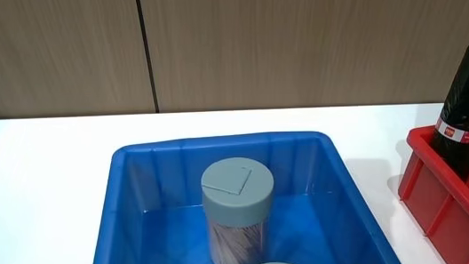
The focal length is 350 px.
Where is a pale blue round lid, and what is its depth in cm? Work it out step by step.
Position in the image: (237, 185)
Endpoints: (202, 192), (272, 192)
Apparent size = 272 - 202 = 70 px
Actual size ≈ 4.3 cm
Depth = focal length × actual size / apparent size = 350 × 4.3 / 70 = 21.5 cm
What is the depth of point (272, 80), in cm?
44.1
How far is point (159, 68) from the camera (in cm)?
40.4
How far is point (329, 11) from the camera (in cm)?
39.6
